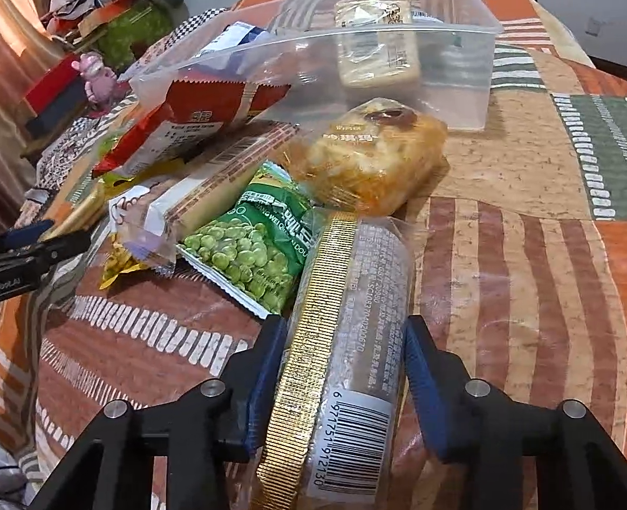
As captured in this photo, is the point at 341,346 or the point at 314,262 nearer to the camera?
the point at 341,346

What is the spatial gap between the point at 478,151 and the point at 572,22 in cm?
174.4

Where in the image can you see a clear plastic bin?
[460, 65]

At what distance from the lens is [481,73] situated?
14.8 centimetres

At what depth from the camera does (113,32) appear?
1.086 meters

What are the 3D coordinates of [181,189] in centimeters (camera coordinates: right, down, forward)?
(-6.5, -3.1, 15.2)

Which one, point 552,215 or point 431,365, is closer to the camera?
point 431,365

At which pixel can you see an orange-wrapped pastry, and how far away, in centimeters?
(379, 157), 13.9 centimeters

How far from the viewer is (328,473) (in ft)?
0.240

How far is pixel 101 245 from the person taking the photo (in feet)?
0.711

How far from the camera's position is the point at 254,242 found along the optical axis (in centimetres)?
13.8

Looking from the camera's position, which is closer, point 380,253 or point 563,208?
point 380,253

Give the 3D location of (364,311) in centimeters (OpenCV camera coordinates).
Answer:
(1.5, 1.7, 9.8)

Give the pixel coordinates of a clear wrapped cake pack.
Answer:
(352,346)

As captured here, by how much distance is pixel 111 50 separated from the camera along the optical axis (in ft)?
3.825

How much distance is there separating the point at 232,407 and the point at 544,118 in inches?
9.35

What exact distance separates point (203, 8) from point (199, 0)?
53mm

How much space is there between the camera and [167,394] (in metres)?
0.118

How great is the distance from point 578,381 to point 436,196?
108 mm

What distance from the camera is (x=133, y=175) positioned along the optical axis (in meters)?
0.182

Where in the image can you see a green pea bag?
[250,249]
